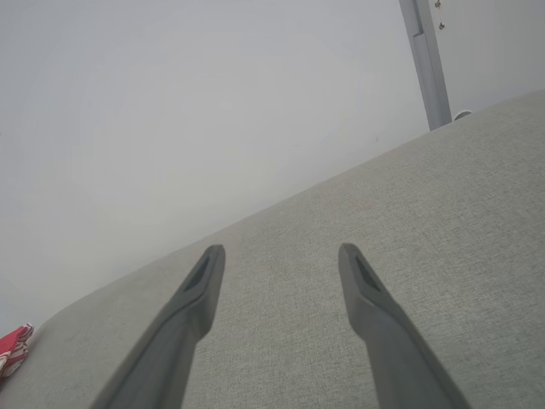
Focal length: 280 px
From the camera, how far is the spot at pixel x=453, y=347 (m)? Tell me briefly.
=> 0.176 metres or so.
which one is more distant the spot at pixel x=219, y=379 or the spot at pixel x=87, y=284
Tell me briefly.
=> The spot at pixel x=87, y=284, I'd say.
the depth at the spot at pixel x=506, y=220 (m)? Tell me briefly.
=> I'd say 0.221 metres.
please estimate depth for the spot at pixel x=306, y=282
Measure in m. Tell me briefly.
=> Looks like 0.274 metres.
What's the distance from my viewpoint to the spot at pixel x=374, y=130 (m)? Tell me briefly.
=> Its depth is about 0.564 metres.
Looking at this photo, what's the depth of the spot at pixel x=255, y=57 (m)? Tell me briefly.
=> The depth is 0.495 metres.
